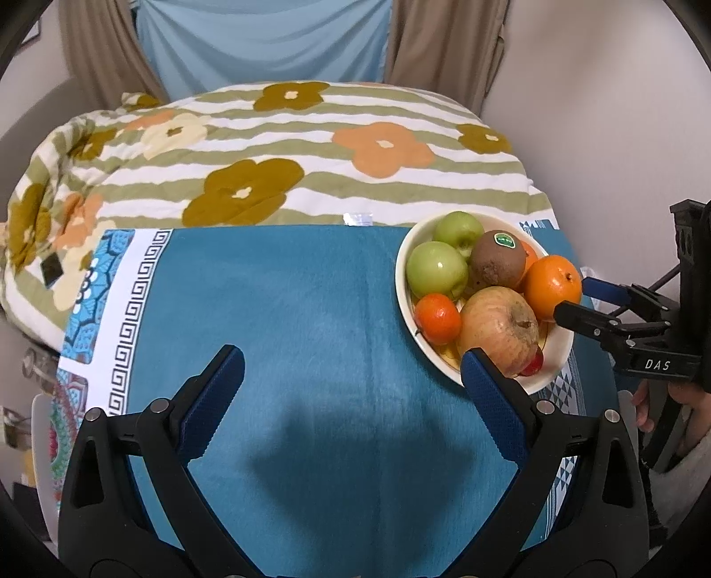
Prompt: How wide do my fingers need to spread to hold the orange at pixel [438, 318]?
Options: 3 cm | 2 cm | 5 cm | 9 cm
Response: 3 cm

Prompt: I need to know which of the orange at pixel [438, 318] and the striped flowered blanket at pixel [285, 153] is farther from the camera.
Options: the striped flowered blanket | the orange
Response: the striped flowered blanket

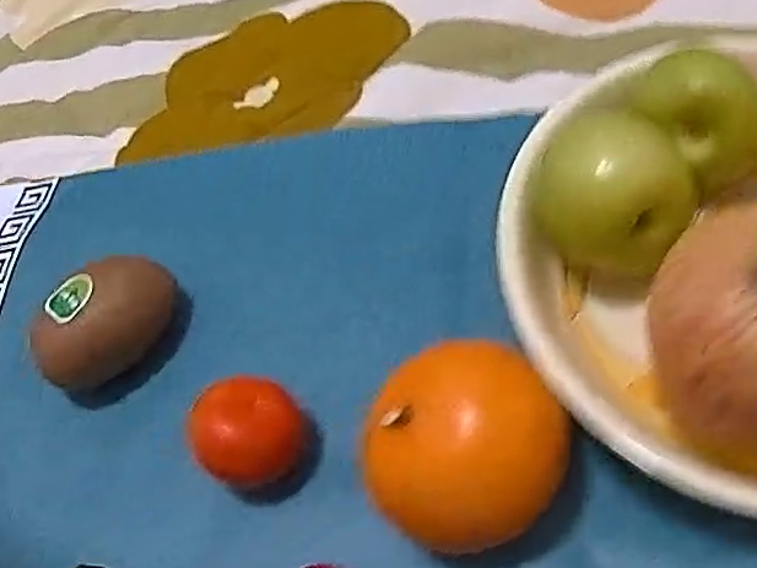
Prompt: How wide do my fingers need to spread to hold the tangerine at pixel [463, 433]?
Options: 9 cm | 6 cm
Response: 6 cm

